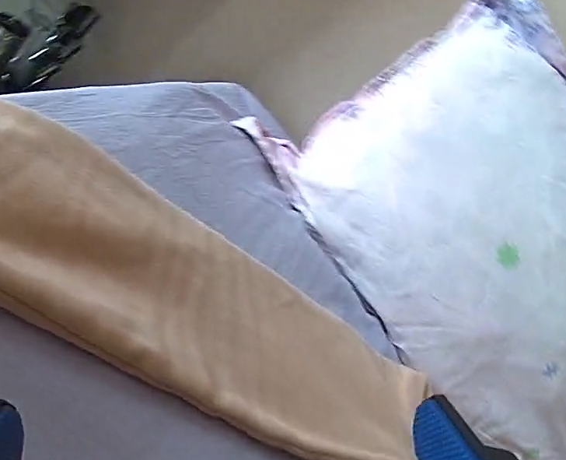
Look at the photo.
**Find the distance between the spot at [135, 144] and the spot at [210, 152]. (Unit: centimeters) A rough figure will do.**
7 cm.

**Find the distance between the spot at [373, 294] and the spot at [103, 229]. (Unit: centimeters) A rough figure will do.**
28 cm.

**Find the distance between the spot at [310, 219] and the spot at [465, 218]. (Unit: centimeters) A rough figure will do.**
14 cm.

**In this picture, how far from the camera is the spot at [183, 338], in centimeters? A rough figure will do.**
18 cm.

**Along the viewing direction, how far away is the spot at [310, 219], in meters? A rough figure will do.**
0.41 m.

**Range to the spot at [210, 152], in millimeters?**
317 mm.

